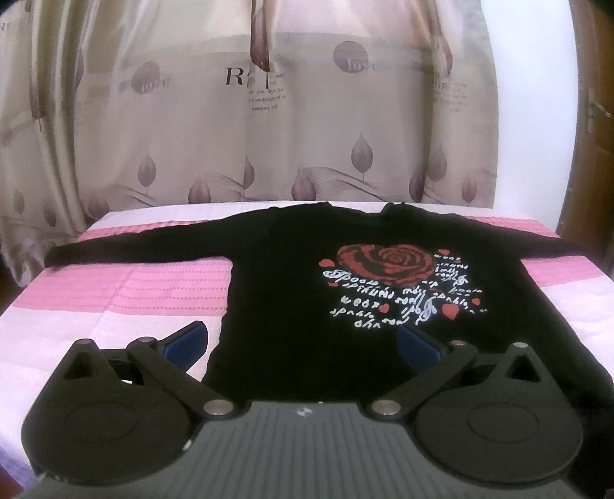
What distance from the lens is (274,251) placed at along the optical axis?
419 millimetres

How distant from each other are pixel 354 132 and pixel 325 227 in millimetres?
248

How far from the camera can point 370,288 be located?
34.4cm

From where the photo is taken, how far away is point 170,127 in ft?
1.768

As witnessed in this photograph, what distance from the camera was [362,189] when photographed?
64.4 centimetres

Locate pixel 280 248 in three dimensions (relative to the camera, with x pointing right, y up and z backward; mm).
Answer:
(-36, 12, -428)

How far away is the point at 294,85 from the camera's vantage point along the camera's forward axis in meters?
0.516

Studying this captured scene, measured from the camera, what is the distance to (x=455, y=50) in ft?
1.510

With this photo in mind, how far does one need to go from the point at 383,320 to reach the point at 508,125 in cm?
67.4

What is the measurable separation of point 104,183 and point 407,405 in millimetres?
750

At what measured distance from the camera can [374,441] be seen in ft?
0.159

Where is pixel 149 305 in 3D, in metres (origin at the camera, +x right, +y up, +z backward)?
(-0.193, -0.061, -0.316)

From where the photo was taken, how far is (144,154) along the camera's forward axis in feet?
1.842

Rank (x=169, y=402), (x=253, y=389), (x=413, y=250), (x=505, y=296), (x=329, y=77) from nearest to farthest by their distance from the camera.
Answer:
(x=169, y=402) → (x=253, y=389) → (x=505, y=296) → (x=413, y=250) → (x=329, y=77)

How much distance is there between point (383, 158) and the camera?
609 millimetres

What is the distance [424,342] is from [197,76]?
0.622 m

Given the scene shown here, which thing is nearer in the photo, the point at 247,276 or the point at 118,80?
the point at 247,276

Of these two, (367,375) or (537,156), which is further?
(537,156)

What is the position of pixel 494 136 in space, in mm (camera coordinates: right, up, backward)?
(482, 303, -564)

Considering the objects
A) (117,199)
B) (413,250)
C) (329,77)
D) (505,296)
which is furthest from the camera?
(117,199)

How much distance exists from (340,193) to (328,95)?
226mm

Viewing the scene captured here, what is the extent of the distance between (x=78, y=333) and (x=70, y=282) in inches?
5.70

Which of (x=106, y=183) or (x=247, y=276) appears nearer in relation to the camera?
(x=247, y=276)
